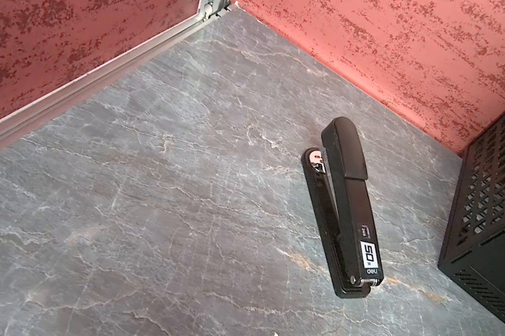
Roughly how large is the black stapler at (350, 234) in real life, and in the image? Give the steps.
Actual size ≈ 14.5 cm
Opposite edges: (325, 128), (366, 296)
Size in the image = √((366 - 325)² + (296 - 128)²) = 173 px
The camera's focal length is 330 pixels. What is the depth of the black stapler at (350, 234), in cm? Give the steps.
Depth = focal length · actual size / size in the image = 330 · 14.5 / 173 = 27.7 cm
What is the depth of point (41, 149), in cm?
24.6
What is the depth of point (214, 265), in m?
0.247
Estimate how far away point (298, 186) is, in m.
0.324
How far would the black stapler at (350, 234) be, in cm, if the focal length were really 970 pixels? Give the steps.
Depth = focal length · actual size / size in the image = 970 · 14.5 / 173 = 81.3 cm
